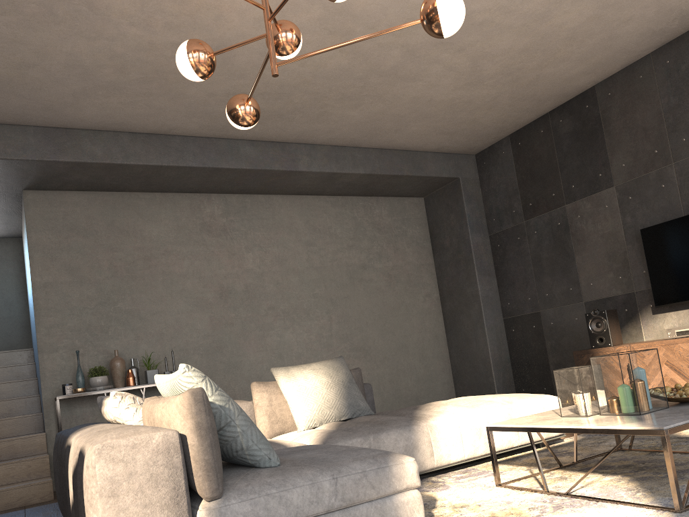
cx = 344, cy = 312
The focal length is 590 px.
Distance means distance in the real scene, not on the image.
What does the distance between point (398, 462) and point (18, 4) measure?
340cm

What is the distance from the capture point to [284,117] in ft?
17.9

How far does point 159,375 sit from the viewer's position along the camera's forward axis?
2446mm

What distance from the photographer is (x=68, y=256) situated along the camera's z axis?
18.4 feet

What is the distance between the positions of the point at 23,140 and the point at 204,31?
1.97 metres

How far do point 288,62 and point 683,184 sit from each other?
394 cm

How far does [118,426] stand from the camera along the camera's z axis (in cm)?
220

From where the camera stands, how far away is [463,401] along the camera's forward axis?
12.3 feet

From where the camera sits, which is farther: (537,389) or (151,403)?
(537,389)

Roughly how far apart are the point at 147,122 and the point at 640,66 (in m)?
4.41

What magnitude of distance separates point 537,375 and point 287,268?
306 centimetres

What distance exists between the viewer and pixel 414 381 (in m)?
7.23

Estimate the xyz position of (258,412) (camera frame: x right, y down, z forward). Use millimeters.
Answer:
(-528, 611, 3658)

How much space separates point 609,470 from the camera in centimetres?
288

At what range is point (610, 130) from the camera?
5641 mm

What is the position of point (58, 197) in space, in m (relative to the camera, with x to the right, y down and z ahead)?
(-2.71, -1.09, 5.64)

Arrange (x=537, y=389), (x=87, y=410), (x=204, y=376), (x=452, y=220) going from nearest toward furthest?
1. (x=204, y=376)
2. (x=87, y=410)
3. (x=537, y=389)
4. (x=452, y=220)

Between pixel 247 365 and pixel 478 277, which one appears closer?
pixel 247 365

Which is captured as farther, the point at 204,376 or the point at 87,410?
the point at 87,410

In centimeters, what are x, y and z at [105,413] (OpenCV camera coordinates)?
(-114, 48, 283)

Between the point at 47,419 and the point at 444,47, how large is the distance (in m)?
4.62

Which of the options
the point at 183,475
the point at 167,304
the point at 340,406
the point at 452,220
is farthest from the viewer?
the point at 452,220

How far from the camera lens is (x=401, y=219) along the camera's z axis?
7.52 meters
